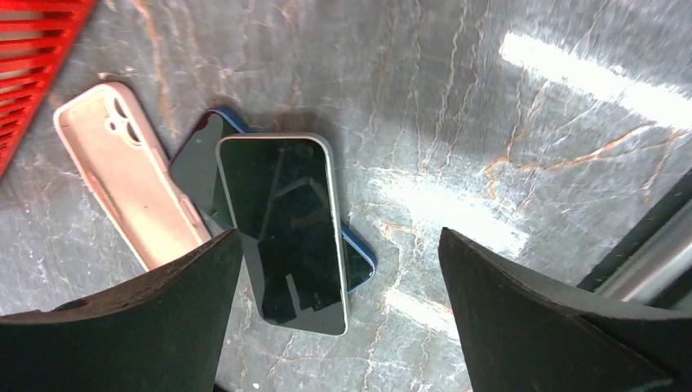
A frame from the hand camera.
Q: If I pad the canvas so the pink phone case at (108, 139) ends up centred, which side needs the extra padding, right or left?
A: Left.
Q: To centre the blue-edged phone at (193, 169) in the photo, should the camera be panned right or left?
A: Left.
Q: To line up the gripper with the blue-edged phone at (193, 169), which way, right or left, should the blue-edged phone at (193, 169) be moved in the camera's view?
A: Right.
